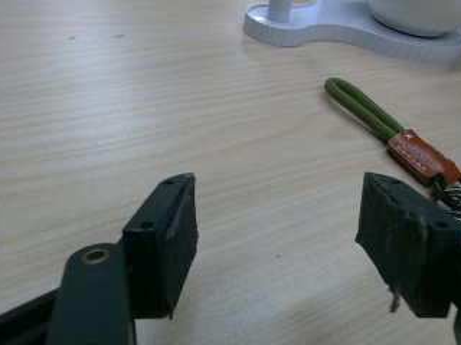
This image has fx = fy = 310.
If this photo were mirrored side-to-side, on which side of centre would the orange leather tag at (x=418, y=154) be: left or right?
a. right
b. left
b. left

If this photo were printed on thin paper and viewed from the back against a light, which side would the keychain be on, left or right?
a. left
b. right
a. left

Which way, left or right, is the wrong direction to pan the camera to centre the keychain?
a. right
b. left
b. left

